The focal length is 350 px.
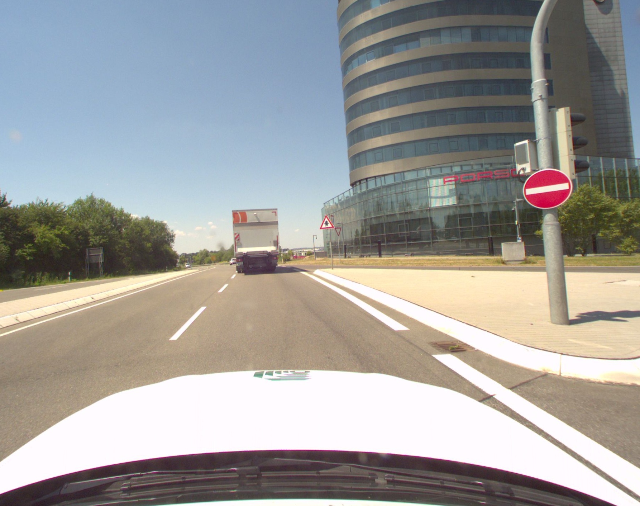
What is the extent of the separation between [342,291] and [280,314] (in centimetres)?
353

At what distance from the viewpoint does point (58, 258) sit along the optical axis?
36.2 meters

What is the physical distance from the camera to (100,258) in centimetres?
4135

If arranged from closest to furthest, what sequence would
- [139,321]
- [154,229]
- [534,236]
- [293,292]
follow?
1. [139,321]
2. [293,292]
3. [534,236]
4. [154,229]

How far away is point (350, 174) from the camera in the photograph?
5210cm

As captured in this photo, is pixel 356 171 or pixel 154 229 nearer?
pixel 356 171

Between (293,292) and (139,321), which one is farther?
(293,292)

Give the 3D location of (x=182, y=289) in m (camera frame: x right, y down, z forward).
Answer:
(-5.56, 1.44, 13.39)

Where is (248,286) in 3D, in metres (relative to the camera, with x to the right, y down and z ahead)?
(-2.89, 1.28, 13.46)

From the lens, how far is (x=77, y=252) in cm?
4182

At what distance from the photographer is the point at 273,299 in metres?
9.60

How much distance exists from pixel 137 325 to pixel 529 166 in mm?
39134

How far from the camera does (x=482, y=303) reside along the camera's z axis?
770cm

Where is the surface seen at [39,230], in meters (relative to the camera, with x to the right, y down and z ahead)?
(-30.85, -2.41, 34.64)

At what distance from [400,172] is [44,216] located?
41.1 m

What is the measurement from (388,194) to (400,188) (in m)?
1.52

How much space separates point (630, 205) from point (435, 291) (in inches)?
1256

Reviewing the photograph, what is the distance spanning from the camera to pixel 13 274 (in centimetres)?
3213

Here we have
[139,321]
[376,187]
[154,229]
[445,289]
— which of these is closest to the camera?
[139,321]

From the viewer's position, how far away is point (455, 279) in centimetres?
1242

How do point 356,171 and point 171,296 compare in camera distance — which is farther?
point 356,171

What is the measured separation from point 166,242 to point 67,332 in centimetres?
7336

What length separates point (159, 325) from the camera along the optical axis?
21.9 ft
